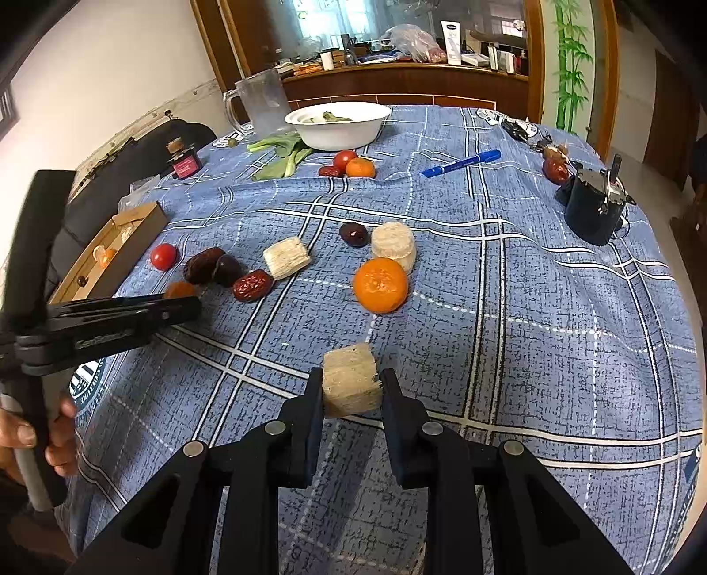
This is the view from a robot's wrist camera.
the pale cube at (351, 381) z distance from camera - 10.4 cm
distance from camera to the tablecloth at (530, 309) - 15.3 cm
point (211, 138) depth (from camera) - 113.5 cm
farther of point (366, 304) and point (308, 116) - point (308, 116)
camera-to-point (153, 260) distance - 24.0 cm
point (129, 196)/point (487, 210) farther from lens - point (129, 196)
depth of point (530, 130) - 32.6 cm
